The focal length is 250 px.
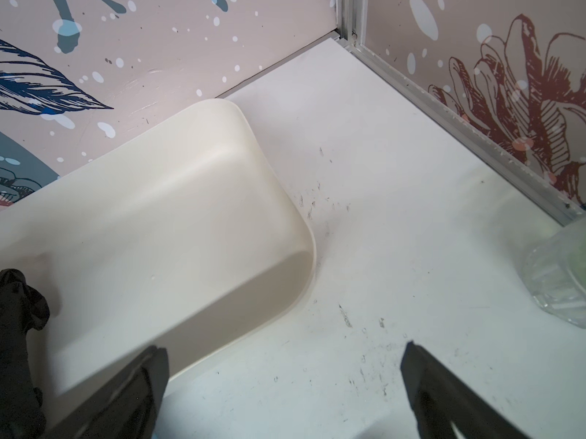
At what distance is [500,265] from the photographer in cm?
24.2

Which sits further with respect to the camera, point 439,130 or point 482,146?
point 482,146

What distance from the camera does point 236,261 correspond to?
11.12 inches

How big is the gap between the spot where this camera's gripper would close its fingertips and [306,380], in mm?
157

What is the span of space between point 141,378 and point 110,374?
23.9 cm

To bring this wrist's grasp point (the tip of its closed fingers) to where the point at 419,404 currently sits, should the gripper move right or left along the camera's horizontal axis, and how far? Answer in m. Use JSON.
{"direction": "right", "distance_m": 0.046}

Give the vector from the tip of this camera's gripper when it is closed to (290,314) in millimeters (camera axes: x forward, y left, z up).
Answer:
(156, -1, -40)

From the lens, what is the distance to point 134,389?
79mm

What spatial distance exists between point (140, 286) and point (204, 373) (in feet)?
0.411

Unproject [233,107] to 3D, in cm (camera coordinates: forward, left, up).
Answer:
(29.9, 7.3, 12.9)

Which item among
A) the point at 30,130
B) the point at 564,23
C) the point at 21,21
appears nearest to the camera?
the point at 564,23

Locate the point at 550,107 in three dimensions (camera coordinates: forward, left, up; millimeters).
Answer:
(274, -274, 111)

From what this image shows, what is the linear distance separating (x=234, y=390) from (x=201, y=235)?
0.528ft

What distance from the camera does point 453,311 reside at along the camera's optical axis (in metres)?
0.232

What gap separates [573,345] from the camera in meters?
0.209

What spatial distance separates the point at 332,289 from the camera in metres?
0.256

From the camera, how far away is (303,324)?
24.6 cm

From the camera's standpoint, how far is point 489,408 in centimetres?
6.6

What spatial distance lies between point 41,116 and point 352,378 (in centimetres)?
52.7

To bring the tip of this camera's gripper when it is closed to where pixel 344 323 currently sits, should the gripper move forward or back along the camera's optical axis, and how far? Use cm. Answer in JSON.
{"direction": "forward", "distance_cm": 14.5}

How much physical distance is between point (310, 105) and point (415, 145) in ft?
0.512

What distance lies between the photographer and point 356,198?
0.964 ft

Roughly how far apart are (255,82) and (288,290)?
1.080ft

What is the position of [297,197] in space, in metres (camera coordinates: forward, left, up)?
(0.306, -0.006, 0.026)

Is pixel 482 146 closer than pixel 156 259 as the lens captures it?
No

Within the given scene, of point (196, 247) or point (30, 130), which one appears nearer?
point (196, 247)

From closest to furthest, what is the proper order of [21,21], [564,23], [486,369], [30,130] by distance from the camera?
[486,369] < [564,23] < [21,21] < [30,130]
